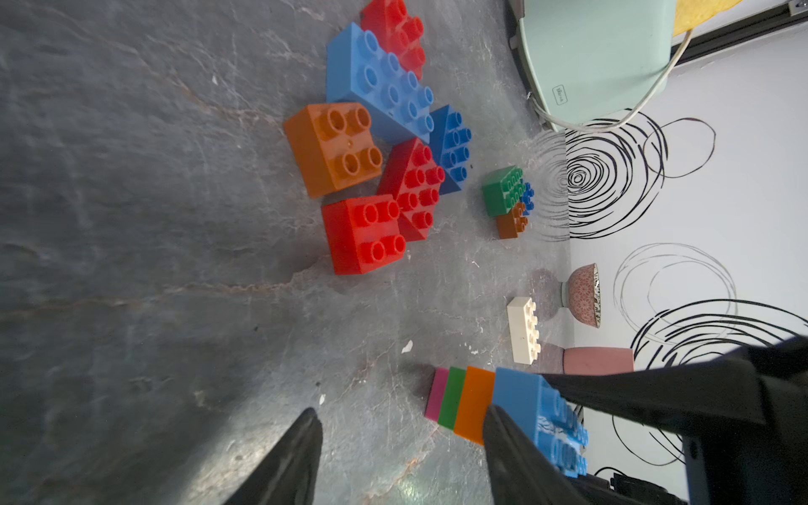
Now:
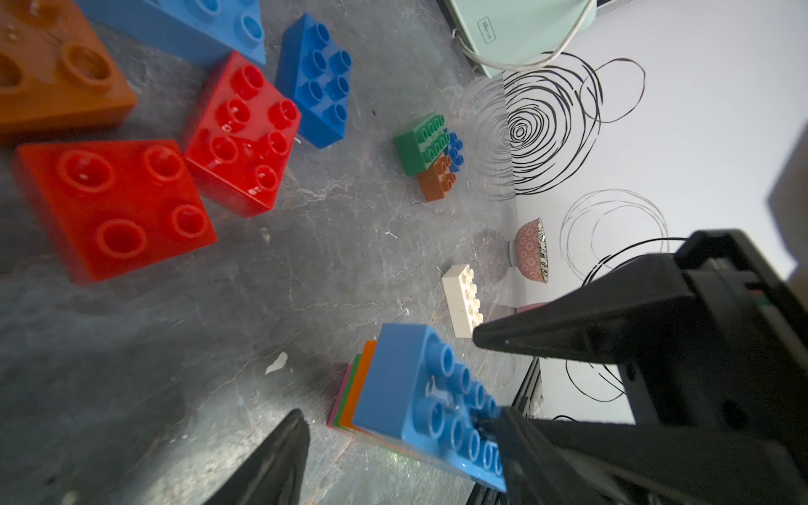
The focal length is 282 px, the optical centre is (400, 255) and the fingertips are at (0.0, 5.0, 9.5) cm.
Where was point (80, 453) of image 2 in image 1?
[327, 374]
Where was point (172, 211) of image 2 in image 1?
[394, 238]
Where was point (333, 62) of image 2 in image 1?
[461, 136]
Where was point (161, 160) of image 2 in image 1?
[391, 208]
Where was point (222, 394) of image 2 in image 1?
[382, 360]
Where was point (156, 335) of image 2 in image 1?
[359, 311]
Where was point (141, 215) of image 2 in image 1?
[384, 239]
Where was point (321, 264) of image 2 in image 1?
[434, 280]
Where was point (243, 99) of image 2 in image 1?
[417, 167]
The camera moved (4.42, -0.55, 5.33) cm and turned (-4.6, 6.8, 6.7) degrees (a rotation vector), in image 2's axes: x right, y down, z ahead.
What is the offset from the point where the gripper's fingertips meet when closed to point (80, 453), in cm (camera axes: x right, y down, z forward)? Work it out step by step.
Same point in image 1: (327, 374)
Lens distortion: small
Without the rotation = (327, 374) rotated by (4.6, -6.8, -6.7) degrees = (306, 361)
Parallax in x = 306 - 80 = 226 px
Pixels from centre = 306 - 400 = -94 px
Depth = (focal length * move right - pixels from centre * move ahead) / parallax = (282 * 4.42 - (-94) * 5.33) / 226 = (1246.44 - (-501.02)) / 226 = 1747.46 / 226 = 7.7 cm
Right of the camera: about -8.8 cm
Down from the camera: about 5.1 cm
From the fingertips = (right, down, depth) - fingertips = (-8.8, 5.1, 7.7) - (0.0, 5.0, 9.5) = (-8.8, 0.1, -1.8) cm
Between the fingers? no
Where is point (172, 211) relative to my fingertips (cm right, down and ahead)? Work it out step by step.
Same point in image 1: (394, 238)
Lens distortion: small
Without the rotation = (394, 238) rotated by (4.6, -6.8, -6.7) degrees = (357, 218)
Parallax in x = 357 - 172 = 185 px
Pixels from centre = 357 - 400 = -43 px
Depth = (focal length * move right - pixels from centre * move ahead) / parallax = (282 * 4.42 - (-43) * 5.33) / 185 = (1246.44 - (-229.19)) / 185 = 1475.63 / 185 = 8.0 cm
Right of the camera = (x - centre x) * depth / focal length = (172 - 400) * 8.0 / 282 = -6.5 cm
Down from the camera = (y - centre y) * depth / focal length = (211 - 255) * 8.0 / 282 = -1.2 cm
From the fingertips = (right, down, depth) - fingertips = (-6.5, -1.2, 8.0) - (0.0, 5.0, 9.5) = (-6.5, -6.2, -1.5) cm
Between the fingers? no
